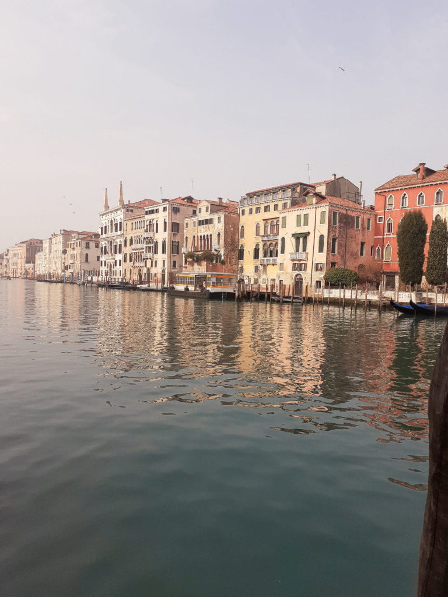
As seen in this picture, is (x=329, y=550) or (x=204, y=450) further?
(x=204, y=450)

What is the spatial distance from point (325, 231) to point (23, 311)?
26382 mm

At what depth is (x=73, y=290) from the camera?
6078 centimetres

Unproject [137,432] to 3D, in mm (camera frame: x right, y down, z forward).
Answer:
(-1164, 1807, 6039)

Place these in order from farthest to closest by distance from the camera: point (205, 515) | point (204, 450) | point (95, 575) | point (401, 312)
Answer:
point (401, 312)
point (204, 450)
point (205, 515)
point (95, 575)

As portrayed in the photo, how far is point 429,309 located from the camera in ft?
89.0

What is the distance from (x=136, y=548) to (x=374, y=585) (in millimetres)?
1762

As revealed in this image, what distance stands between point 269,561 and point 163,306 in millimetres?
29960

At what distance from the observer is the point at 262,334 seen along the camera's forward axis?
57.1 ft

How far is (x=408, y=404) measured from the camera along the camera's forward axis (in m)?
7.73

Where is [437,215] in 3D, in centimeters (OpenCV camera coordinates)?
(1540, -601, 3247)

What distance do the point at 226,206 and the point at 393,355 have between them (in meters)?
45.3

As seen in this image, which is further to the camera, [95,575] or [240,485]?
[240,485]

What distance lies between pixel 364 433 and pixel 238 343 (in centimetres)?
858

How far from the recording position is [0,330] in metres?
16.5

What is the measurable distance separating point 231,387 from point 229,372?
1.39 m

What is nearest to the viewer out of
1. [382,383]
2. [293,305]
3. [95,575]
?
[95,575]

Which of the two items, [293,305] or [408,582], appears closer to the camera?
[408,582]

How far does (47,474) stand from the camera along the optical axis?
15.4 feet

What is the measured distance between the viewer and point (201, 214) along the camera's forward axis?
5597 centimetres

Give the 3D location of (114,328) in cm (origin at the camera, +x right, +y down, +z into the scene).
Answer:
(-441, 120, 1802)

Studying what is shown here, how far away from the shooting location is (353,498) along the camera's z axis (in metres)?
4.35

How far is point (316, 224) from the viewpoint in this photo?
4134 cm
